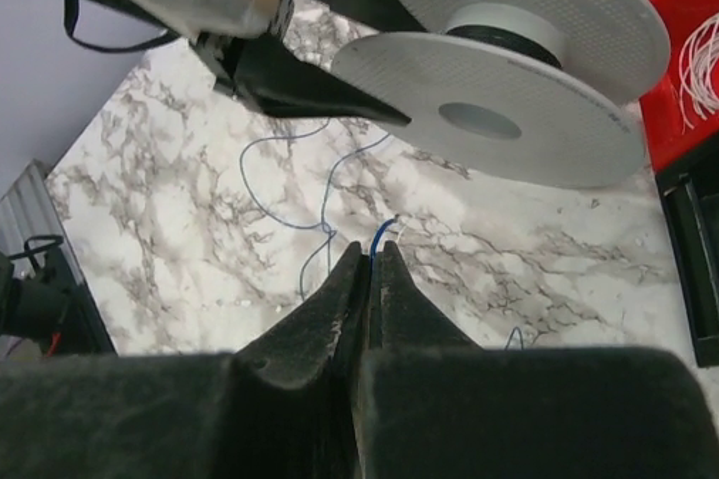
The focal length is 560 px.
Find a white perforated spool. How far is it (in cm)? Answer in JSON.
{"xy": [577, 140], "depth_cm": 32.1}
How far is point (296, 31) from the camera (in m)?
0.644
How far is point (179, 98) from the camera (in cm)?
71.0
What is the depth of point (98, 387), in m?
0.033
